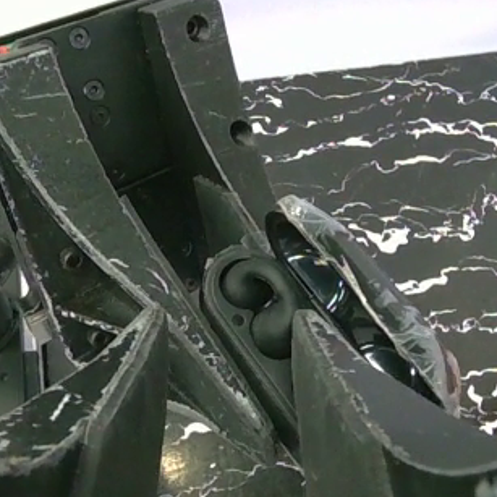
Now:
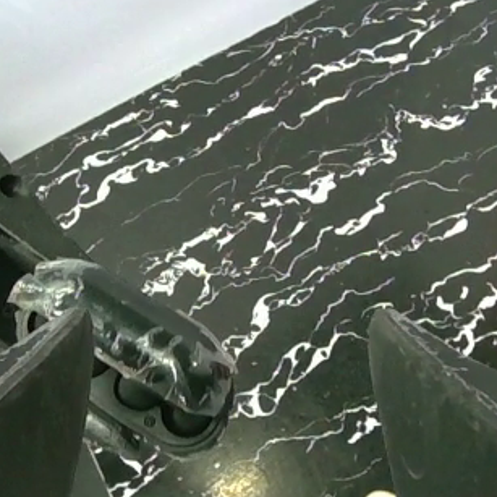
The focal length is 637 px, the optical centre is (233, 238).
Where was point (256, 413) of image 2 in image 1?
hidden
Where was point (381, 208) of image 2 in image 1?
[443, 280]
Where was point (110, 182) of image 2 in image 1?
hidden
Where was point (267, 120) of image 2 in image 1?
[362, 154]
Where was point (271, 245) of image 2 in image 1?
hidden
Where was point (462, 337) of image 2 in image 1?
[481, 432]
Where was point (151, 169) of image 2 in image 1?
hidden
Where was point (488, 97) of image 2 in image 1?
out of view
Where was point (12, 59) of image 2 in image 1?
hidden
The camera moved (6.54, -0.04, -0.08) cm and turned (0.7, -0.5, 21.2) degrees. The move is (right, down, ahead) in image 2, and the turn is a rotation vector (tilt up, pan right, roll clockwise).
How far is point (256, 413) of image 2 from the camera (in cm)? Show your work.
Match in image 1: hidden, so can't triangulate
Depth ≈ 49.8 cm
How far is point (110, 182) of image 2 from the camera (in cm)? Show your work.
Match in image 1: hidden, so can't triangulate
Depth ≈ 65.7 cm
